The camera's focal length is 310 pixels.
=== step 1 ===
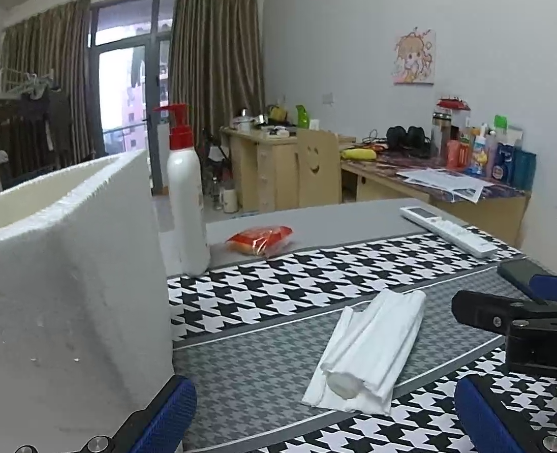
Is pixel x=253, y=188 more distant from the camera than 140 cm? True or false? true
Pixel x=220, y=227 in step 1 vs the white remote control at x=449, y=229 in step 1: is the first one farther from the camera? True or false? true
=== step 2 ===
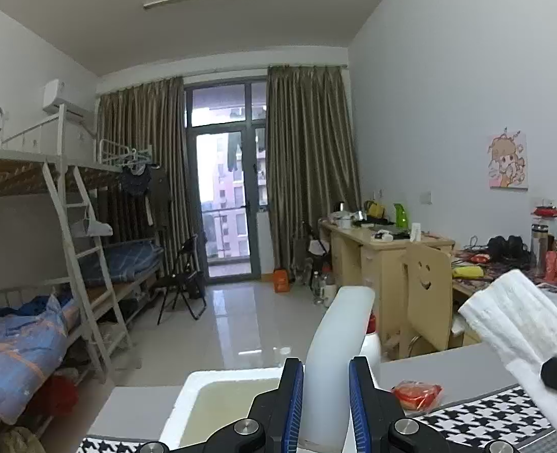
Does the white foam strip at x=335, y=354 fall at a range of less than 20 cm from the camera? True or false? true
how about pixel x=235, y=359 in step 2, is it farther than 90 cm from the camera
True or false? true
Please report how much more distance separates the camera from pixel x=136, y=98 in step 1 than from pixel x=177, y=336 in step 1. 306.7 cm
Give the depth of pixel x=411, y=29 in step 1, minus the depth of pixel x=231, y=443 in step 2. 122.8 cm
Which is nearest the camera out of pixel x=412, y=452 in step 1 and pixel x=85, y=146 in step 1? pixel x=412, y=452 in step 1
